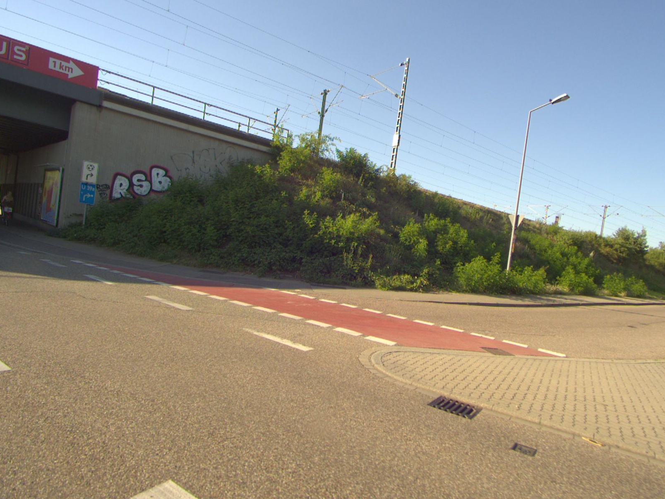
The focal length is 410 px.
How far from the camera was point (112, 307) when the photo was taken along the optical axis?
7.27 m

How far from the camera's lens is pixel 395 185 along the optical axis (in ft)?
93.4

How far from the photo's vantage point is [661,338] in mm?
12059

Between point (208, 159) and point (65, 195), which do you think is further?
point (208, 159)

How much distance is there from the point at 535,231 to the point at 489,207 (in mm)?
6655

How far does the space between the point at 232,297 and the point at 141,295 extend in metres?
1.99

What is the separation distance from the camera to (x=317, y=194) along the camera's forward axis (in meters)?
19.3

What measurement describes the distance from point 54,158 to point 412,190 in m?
20.5

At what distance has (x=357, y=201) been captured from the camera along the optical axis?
870 inches

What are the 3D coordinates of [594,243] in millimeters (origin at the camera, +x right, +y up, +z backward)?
(30072, 672, -45490)

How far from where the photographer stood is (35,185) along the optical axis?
2527 cm

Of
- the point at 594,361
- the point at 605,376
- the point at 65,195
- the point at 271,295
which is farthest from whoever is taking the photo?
the point at 65,195

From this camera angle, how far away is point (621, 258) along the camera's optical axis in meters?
45.0

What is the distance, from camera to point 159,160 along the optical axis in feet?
71.7

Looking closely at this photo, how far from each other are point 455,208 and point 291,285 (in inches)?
732

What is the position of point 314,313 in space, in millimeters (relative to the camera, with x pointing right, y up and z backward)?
(-395, -1365, -9014)

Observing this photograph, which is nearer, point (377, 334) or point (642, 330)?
point (377, 334)

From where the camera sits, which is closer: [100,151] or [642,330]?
[642,330]

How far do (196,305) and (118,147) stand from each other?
15717 millimetres

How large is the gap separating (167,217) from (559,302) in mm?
17264

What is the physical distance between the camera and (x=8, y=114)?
19.8 metres

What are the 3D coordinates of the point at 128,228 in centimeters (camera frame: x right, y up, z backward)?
(-845, 81, -1752)

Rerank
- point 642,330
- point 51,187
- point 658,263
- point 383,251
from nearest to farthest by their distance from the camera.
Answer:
point 642,330 → point 383,251 → point 51,187 → point 658,263
